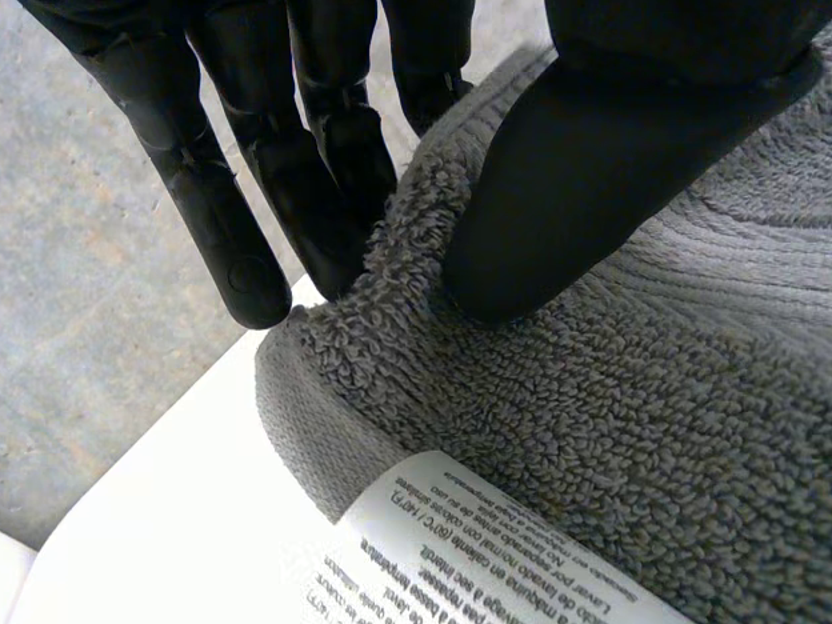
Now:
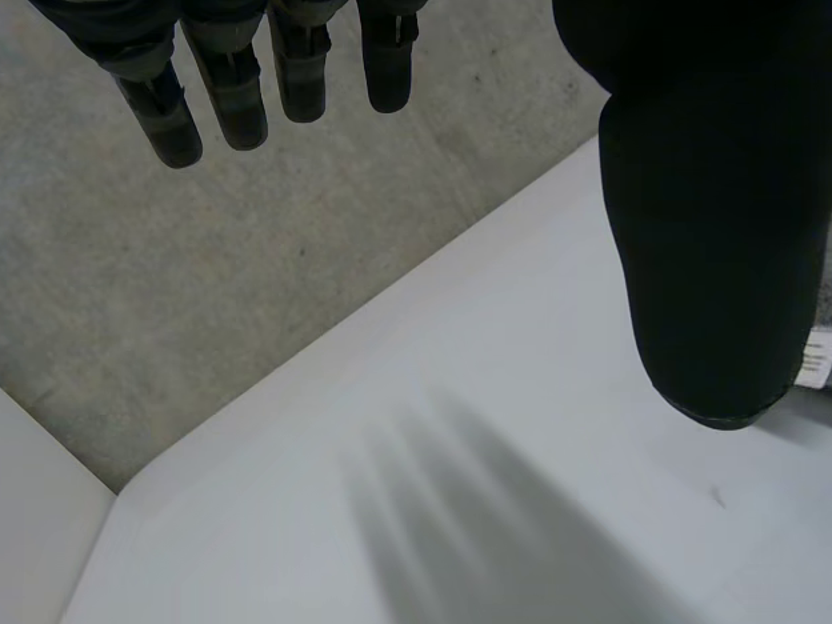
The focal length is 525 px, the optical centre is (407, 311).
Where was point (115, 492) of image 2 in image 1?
[35, 550]
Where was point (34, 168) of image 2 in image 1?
out of view
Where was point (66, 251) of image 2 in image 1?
out of view
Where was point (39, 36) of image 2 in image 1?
out of view
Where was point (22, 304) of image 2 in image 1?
out of view
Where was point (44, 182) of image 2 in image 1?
out of view
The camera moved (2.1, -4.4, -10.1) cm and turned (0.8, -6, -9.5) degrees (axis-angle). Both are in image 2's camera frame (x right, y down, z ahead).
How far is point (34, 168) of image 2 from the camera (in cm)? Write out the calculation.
Same point in image 1: out of view, so can't triangulate
Depth ~ 55.0 cm
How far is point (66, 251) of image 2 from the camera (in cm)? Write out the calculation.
Same point in image 1: out of view, so can't triangulate
Depth ~ 57.5 cm
